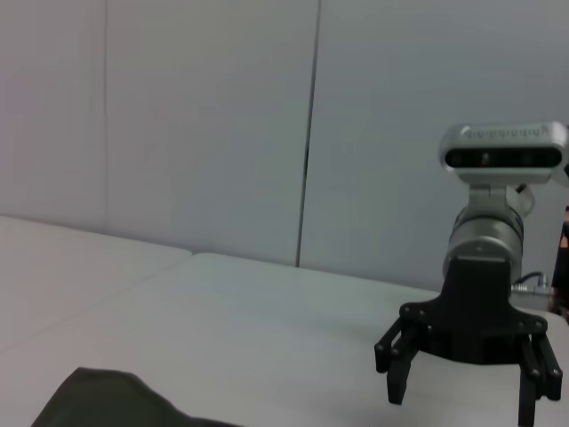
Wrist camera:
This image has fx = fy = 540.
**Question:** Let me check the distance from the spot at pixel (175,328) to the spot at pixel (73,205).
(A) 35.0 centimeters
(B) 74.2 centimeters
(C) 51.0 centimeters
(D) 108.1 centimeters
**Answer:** C

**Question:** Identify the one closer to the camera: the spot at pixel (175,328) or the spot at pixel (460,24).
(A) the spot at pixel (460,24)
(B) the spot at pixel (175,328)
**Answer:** B

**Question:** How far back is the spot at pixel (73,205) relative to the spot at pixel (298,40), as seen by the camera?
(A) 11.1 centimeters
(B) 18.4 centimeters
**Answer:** B

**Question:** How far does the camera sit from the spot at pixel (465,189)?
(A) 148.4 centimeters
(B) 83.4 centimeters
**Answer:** B

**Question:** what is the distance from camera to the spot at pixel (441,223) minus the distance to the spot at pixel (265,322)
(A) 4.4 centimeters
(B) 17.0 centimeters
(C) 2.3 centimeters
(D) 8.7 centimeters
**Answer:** B

